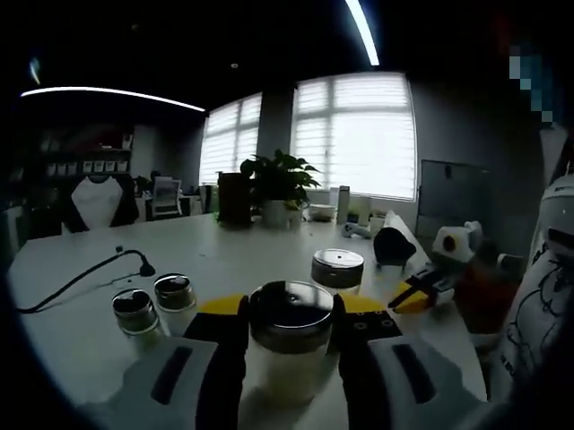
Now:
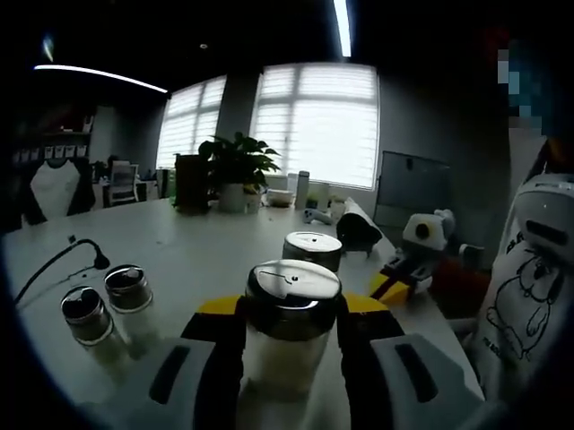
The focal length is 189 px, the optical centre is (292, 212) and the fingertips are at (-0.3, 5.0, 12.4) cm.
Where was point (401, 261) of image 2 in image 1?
[428, 272]
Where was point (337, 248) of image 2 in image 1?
[359, 264]
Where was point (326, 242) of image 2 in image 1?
[349, 258]
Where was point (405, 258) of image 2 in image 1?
[434, 269]
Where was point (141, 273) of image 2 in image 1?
[187, 281]
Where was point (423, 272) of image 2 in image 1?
[446, 284]
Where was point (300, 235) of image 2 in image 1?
[327, 252]
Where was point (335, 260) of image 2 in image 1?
[358, 275]
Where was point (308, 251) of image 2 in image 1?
[332, 267]
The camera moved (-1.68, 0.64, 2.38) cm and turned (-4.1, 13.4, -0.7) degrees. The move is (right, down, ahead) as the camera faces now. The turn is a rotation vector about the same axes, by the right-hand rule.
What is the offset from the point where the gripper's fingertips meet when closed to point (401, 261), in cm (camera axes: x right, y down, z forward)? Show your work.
Same point in image 1: (428, 272)
Lens distortion: too large to triangulate
Estimated depth ≈ 24.7 cm
Right of the camera ≈ 16.6 cm
Down from the camera ≈ 7.4 cm
From the fingertips = (right, down, depth) - fingertips = (16.6, 7.4, 24.7) - (-0.3, 5.0, 12.4) = (16.9, 2.4, 12.3) cm
Between the fingers? no
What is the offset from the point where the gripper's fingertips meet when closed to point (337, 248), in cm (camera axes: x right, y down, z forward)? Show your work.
Same point in image 1: (359, 264)
Lens distortion: too large to triangulate
Estimated depth ≈ 15.9 cm
Right of the camera = (x - centre x) * depth / focal length = (337 - 292) * 15.9 / 189 = 3.8 cm
Down from the camera = (y - centre y) * depth / focal length = (248 - 212) * 15.9 / 189 = 3.0 cm
From the fingertips = (right, down, depth) - fingertips = (3.8, 3.0, 15.9) - (-0.3, 5.0, 12.4) = (4.1, -2.0, 3.5) cm
Between the fingers? no
